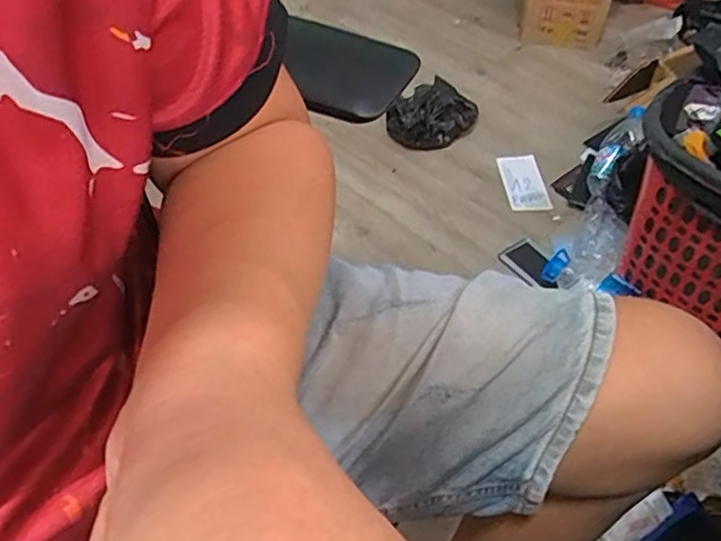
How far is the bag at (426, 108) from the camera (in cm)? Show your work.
Opposite edges: (393, 140), (463, 96)
True size ≈ 18.4 cm
Size in pixels = √((463 − 393)² + (140 − 96)²) = 83 px
Focal length ≈ 650 px
Depth = focal length × true size / size in pixels = 650 × 18.4 / 83 = 144.1 cm
